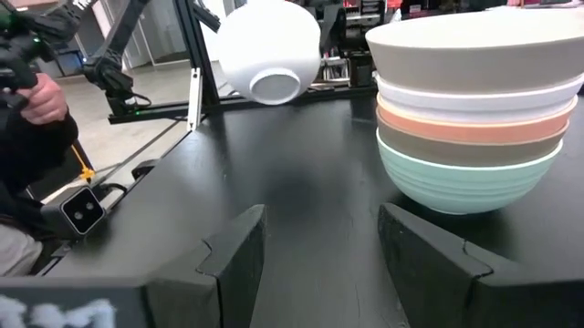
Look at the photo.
- Suppose two copies of the mint green bowl at (459, 190) slid sideways at the same speed in opposite directions. Which way, right or left, is the one that exits the photo first going?
A. right
B. left
- A
- If a printed copy of the photo were rotated by 180 degrees once, where would the top white bowl at (499, 51) be, left or right?
A. right
B. left
- B
- If arms enter from the left and right edges of the photo and the nearer arm always does the grasp, should the left arm take the top white bowl at (499, 51)?
A. no
B. yes
- A
